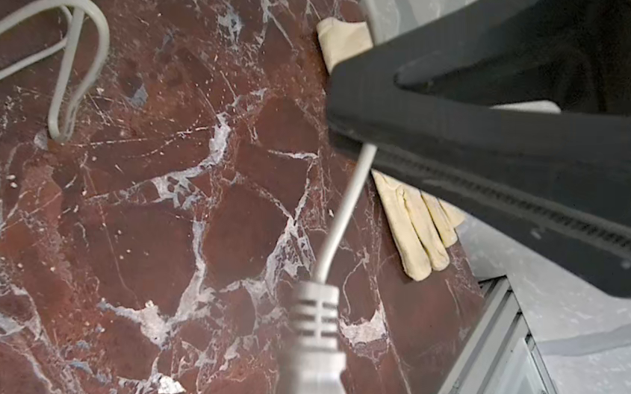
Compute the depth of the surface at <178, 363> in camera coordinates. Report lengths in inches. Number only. 10.6
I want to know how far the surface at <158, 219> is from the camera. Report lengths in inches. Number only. 11.4
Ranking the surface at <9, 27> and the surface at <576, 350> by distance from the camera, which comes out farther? surface at <576, 350>
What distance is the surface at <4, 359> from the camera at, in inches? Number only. 8.1
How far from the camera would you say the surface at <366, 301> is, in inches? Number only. 16.4
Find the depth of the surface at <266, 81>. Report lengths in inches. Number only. 16.0
